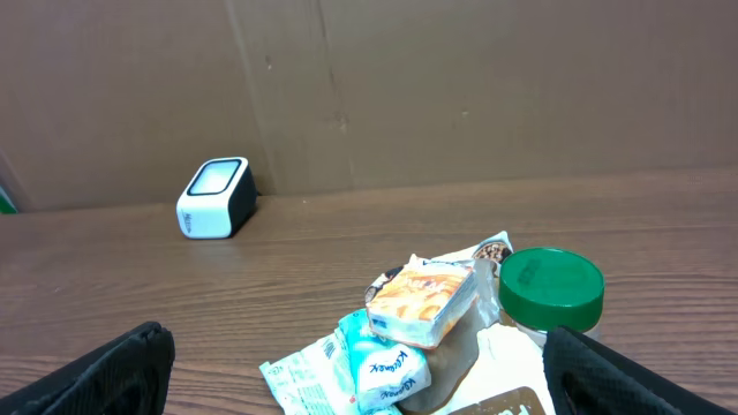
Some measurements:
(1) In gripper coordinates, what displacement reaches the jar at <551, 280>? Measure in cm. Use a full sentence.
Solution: In gripper coordinates, the offset from the fingertips to the jar at <551, 280> is 12 cm right, 8 cm down and 13 cm forward.
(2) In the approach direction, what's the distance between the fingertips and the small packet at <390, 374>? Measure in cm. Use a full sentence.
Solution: The remaining forward travel before the fingers are even with the small packet at <390, 374> is 10 cm.
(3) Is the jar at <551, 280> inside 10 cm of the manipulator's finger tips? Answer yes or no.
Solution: no
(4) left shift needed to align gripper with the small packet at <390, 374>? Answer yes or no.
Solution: no
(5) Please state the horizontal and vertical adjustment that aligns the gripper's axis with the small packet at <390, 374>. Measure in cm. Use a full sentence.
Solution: To center the small packet at <390, 374> on the tool axis, the gripper moves 1 cm right and 12 cm down.
